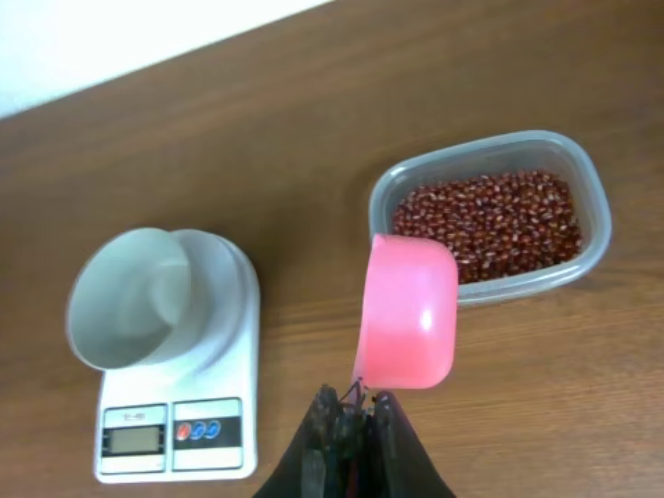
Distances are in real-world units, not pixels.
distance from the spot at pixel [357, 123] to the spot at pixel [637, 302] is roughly 30.7 cm
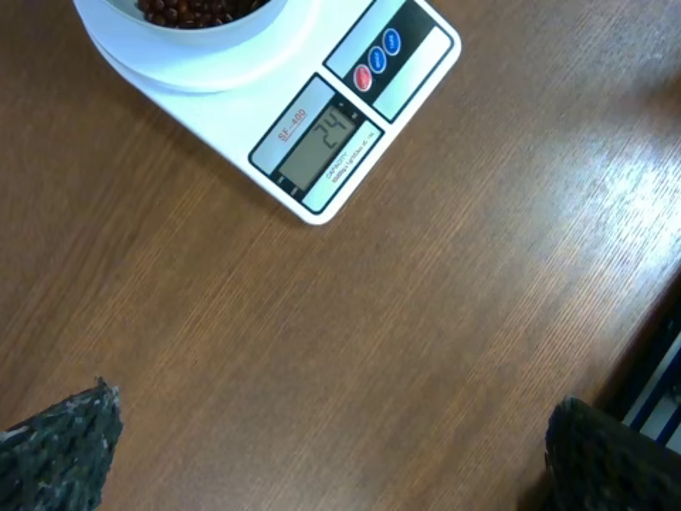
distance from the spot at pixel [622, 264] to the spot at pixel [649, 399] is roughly 8.9 cm
